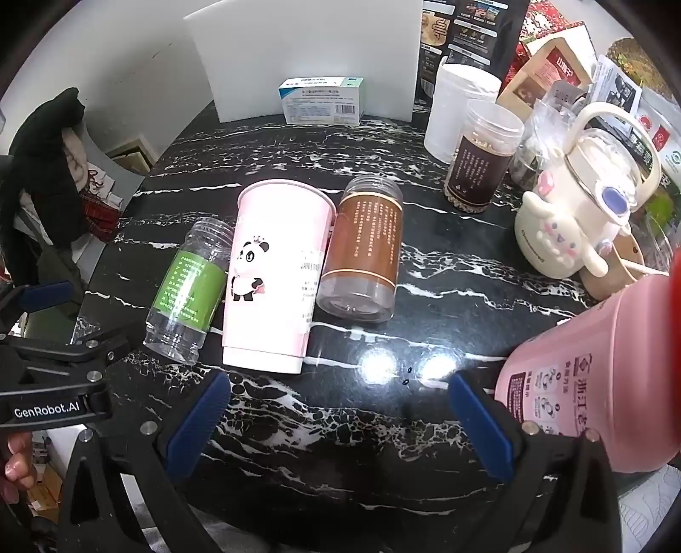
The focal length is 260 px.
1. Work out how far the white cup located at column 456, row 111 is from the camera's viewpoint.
That's 22.6 cm.
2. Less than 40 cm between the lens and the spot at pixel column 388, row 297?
yes
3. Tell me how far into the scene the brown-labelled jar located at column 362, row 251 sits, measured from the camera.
Somewhere near 18.5 cm.
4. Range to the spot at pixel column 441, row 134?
It's about 27.3 cm away.
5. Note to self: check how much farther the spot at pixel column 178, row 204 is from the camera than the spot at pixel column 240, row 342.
About 14.5 cm.
